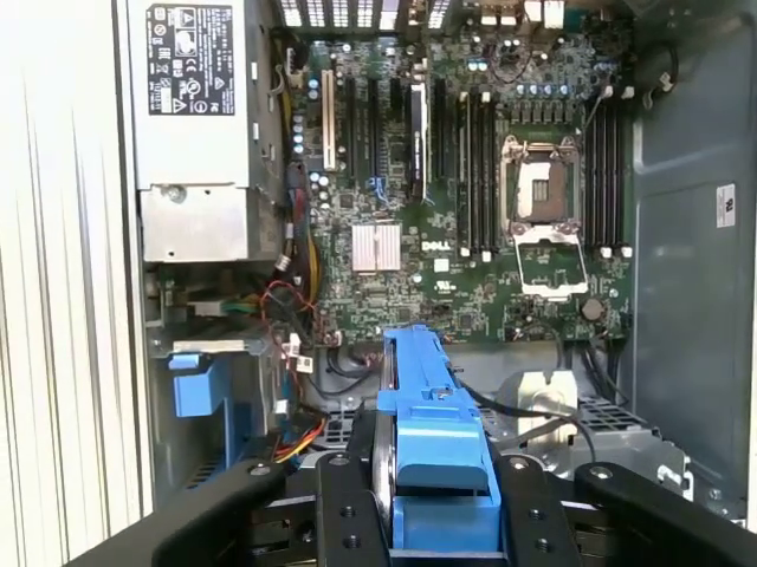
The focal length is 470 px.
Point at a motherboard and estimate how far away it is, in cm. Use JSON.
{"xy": [414, 135], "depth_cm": 36.6}
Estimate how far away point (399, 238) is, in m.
0.433
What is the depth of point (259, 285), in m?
0.412
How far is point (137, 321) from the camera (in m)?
0.284
